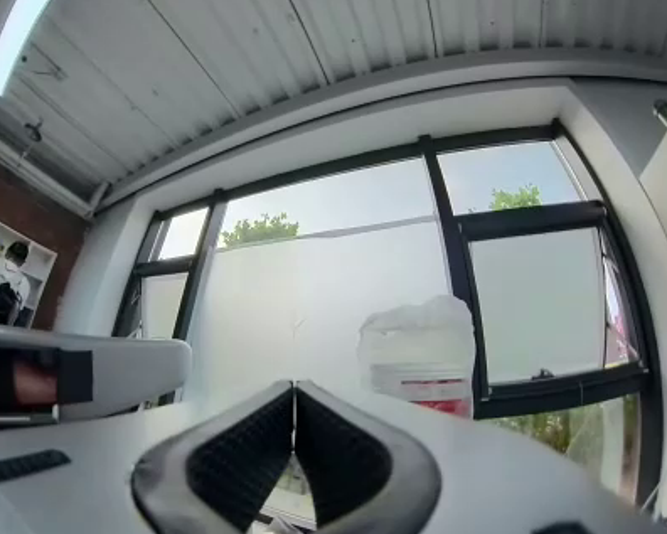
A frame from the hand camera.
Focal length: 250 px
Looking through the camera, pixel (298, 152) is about 165.7 centimeters away.
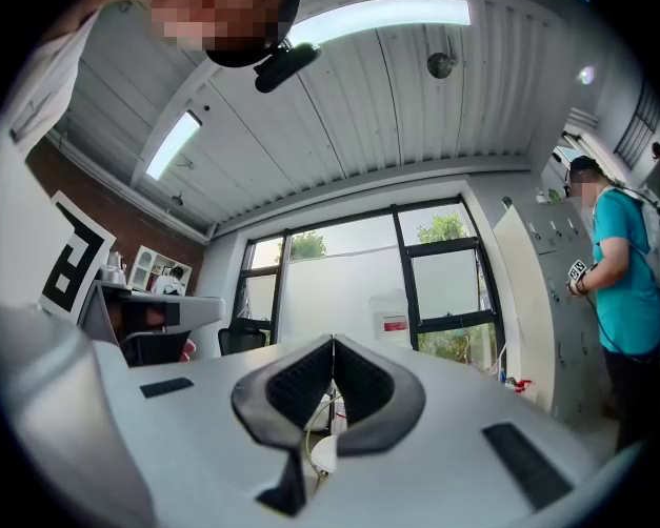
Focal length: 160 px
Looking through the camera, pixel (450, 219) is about 161.7 centimeters away.
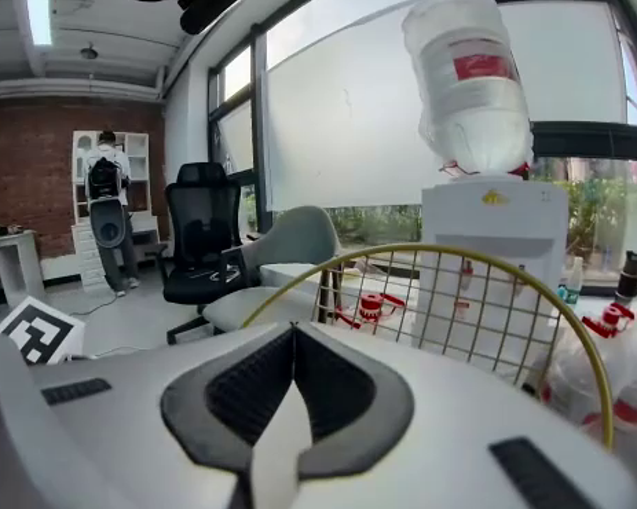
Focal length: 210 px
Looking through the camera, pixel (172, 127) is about 207.3 centimeters away.
